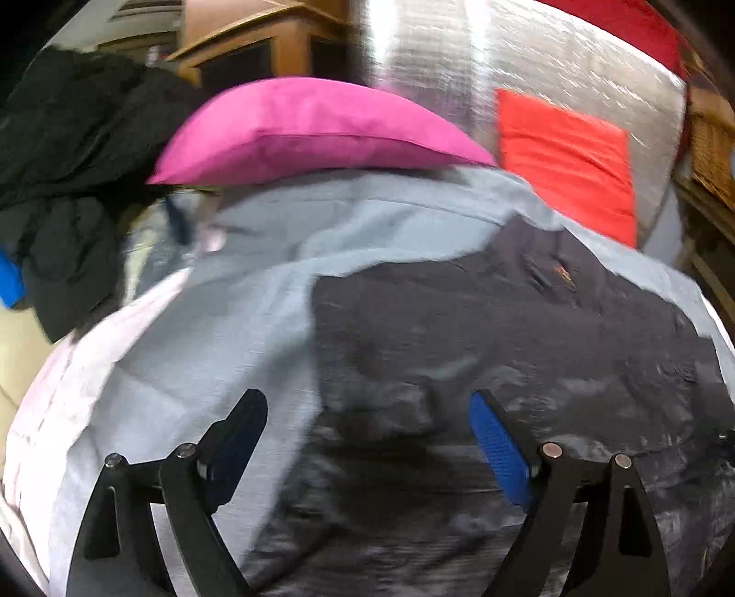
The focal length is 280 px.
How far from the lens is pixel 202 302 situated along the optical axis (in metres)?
0.28

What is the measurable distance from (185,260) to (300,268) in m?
0.20

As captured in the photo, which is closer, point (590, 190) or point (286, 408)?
point (286, 408)

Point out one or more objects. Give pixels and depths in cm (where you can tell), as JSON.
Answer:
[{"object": "pink pillow", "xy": [303, 129], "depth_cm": 26.9}, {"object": "large dark grey jacket", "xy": [506, 349], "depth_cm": 16.3}, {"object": "silver foil panel", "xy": [574, 60]}, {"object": "light blue-grey blanket", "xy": [221, 331], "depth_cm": 24.5}, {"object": "red pillow", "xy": [565, 161], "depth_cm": 48.2}]

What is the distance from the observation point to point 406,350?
0.17 meters

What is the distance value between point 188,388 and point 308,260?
0.611ft

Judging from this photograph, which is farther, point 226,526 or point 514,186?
point 514,186

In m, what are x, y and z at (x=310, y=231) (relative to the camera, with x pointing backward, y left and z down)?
(-0.356, 0.081, -0.113)

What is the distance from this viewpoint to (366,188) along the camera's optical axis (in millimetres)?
366

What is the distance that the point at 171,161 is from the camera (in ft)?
0.78

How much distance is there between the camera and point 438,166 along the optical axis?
14.20 inches

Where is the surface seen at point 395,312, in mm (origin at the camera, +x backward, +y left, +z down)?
(-192, -16, -4)

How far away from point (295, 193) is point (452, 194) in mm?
225

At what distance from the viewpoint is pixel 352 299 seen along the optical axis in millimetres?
206

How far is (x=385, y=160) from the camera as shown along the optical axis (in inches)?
13.18

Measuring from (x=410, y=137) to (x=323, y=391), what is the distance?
31.0 centimetres

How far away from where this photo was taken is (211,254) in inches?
13.84

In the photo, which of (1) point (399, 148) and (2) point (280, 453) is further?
(1) point (399, 148)
